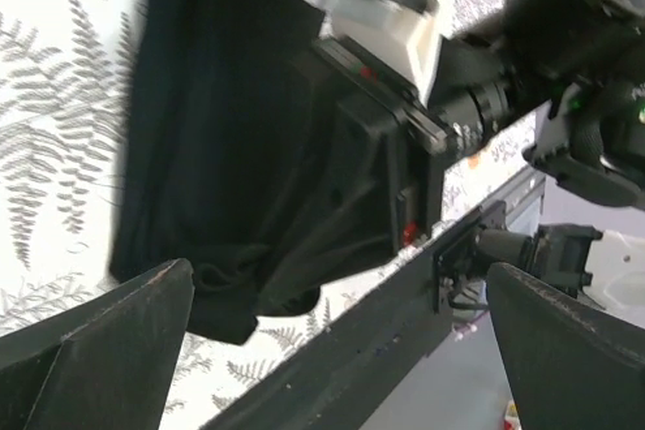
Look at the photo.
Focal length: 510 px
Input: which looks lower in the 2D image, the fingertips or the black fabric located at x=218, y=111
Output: The fingertips.
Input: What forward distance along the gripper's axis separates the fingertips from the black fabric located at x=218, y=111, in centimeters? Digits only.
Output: 10.9
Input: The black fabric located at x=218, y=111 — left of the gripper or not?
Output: Yes.
